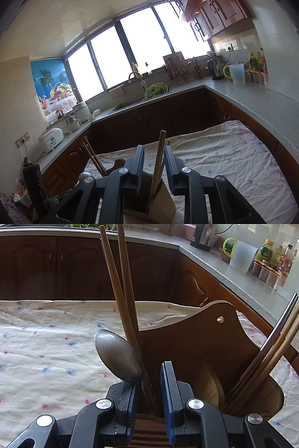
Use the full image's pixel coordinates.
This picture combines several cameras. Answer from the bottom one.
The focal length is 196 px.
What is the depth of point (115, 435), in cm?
6.6
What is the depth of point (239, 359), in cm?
17.7
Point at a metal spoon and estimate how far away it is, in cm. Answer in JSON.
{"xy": [118, 355], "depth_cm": 9.8}
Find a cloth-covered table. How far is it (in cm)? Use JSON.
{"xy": [8, 363], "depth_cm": 24.7}
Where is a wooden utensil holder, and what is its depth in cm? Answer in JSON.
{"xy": [207, 344], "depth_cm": 16.8}
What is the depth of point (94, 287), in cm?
115.0
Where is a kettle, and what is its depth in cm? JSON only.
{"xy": [205, 231], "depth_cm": 117.4}
